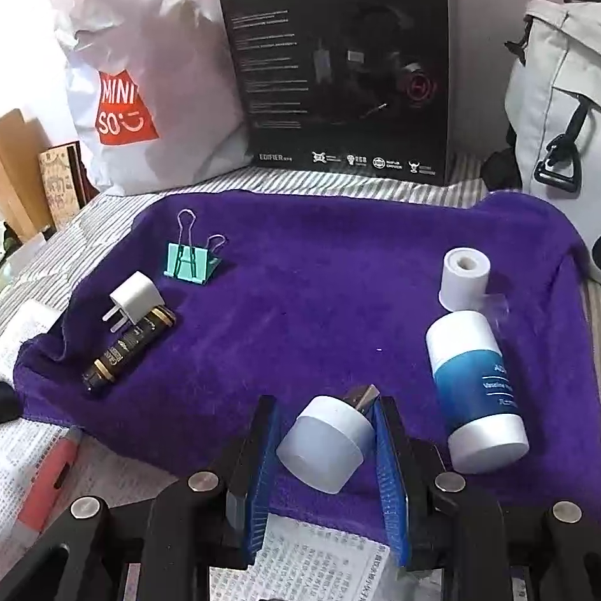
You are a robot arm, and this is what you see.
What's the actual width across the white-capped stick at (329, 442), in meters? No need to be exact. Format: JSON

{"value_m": 0.02}

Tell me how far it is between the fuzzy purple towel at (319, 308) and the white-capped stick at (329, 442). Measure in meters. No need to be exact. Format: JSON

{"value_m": 0.15}

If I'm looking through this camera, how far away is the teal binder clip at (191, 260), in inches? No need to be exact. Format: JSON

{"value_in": 11}

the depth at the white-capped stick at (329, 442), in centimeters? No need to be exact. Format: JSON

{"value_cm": 10}

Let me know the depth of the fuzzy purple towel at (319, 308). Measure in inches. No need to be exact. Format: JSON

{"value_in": 10}

